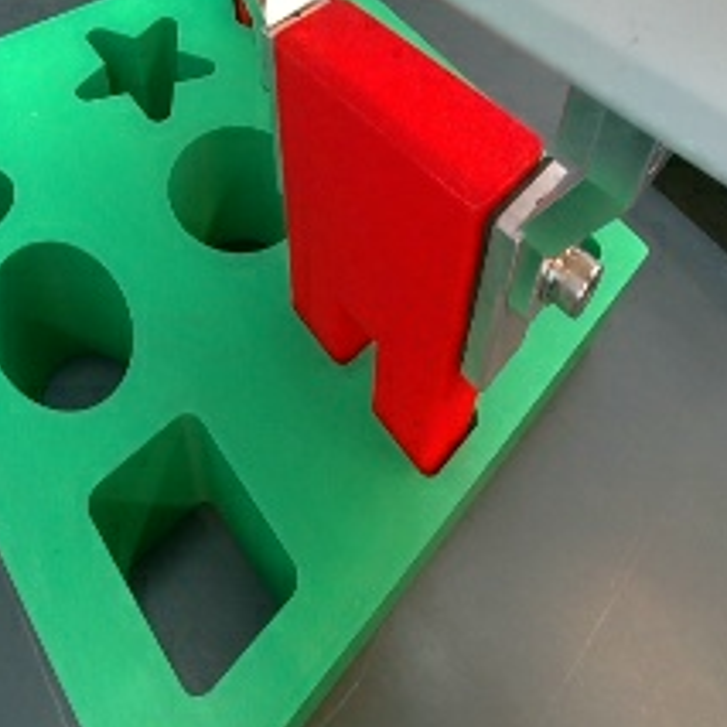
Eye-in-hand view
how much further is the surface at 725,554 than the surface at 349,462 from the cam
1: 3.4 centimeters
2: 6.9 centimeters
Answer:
2
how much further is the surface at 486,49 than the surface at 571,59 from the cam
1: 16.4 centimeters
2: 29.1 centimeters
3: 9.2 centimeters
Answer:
2
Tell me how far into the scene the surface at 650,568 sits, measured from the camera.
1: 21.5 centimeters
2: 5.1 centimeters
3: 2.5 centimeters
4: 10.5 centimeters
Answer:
1
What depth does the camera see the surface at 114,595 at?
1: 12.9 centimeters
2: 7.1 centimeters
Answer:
1
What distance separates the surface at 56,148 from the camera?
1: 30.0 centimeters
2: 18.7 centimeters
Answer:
2
